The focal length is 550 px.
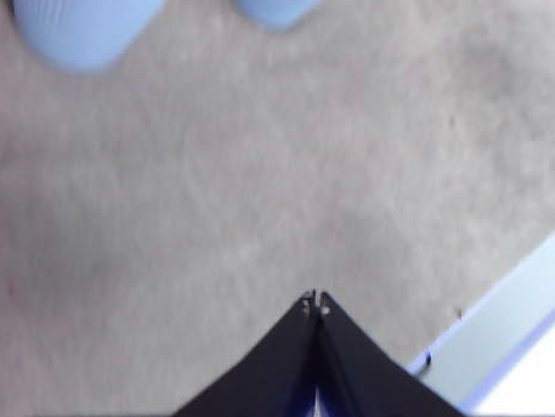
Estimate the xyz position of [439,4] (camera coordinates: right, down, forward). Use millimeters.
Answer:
(150, -190, 503)

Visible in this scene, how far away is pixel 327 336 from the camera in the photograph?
106mm

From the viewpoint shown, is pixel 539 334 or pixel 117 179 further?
pixel 539 334

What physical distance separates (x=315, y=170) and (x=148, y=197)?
114 mm

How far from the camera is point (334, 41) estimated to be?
0.412 meters

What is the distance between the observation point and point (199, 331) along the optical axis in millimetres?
288

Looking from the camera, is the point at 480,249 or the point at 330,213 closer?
the point at 330,213

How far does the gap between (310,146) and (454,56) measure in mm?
207

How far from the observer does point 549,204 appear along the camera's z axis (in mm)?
485

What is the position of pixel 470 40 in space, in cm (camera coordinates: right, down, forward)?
(18.2, -15.9, 50.9)

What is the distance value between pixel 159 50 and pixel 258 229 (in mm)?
121

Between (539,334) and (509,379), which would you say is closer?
(509,379)

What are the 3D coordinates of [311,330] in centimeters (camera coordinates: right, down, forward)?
(0.7, 2.5, 11.1)

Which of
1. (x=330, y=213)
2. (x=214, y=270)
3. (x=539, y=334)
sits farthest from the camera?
(x=539, y=334)

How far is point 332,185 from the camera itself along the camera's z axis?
0.364 m

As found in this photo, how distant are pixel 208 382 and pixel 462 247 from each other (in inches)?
8.77

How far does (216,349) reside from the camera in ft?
0.948

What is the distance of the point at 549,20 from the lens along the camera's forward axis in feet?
1.993

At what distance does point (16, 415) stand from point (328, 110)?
25.7 cm

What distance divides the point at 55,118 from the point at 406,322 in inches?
9.47

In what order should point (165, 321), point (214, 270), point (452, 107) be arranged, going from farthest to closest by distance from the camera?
point (452, 107) > point (214, 270) > point (165, 321)

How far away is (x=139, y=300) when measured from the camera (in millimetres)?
277

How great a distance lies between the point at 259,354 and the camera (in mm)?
100
